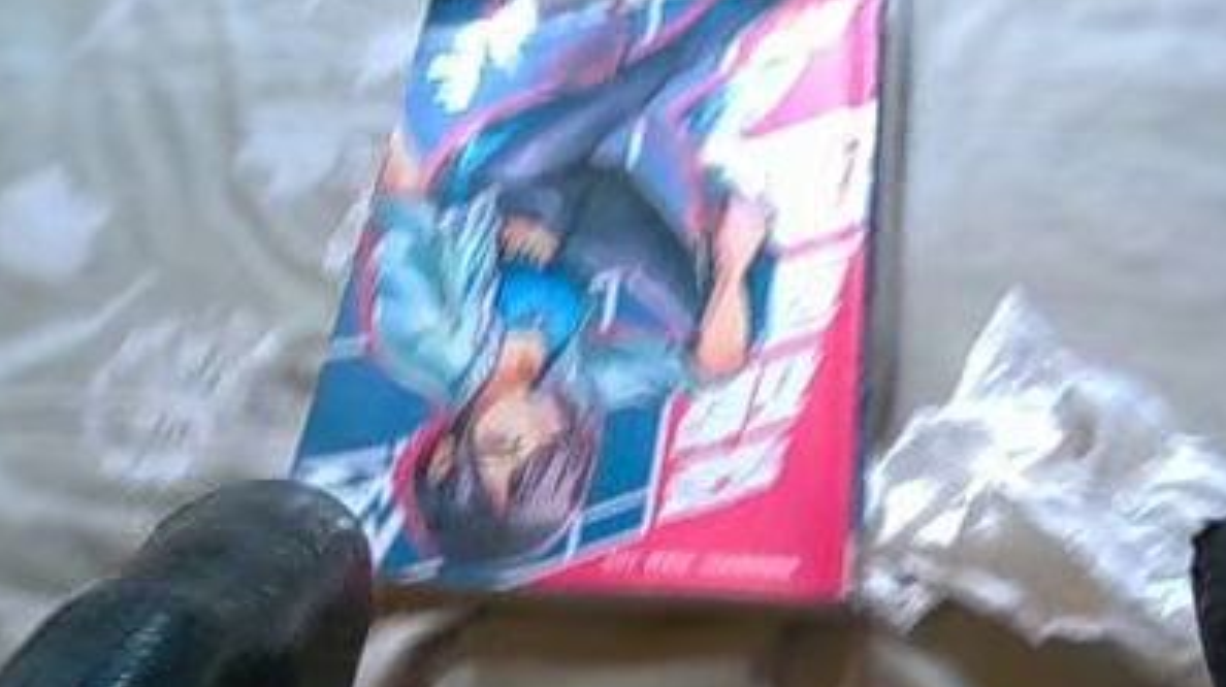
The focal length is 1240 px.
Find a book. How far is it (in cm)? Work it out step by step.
Pixel: (595, 363)
Edge pixels: (354, 270), (868, 296)
Size in the image = √((868 − 354)² + (296 − 270)²) = 515 px
Real size ≈ 15.1 cm
Distance = focal length × real size / size in the image = 1240 × 15.1 / 515 = 36.4 cm
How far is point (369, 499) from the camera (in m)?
0.333
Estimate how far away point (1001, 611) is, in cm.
31.4
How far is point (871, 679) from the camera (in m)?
0.321
